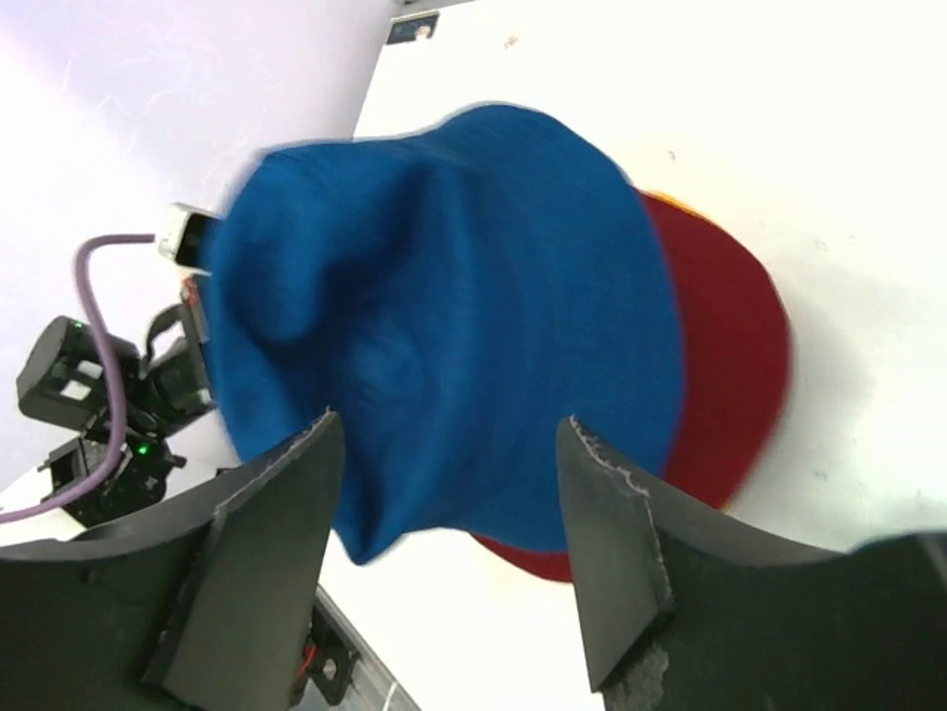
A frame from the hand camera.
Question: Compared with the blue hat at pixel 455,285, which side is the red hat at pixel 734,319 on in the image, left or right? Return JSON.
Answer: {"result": "right"}

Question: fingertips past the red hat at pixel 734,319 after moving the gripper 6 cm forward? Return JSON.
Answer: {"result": false}

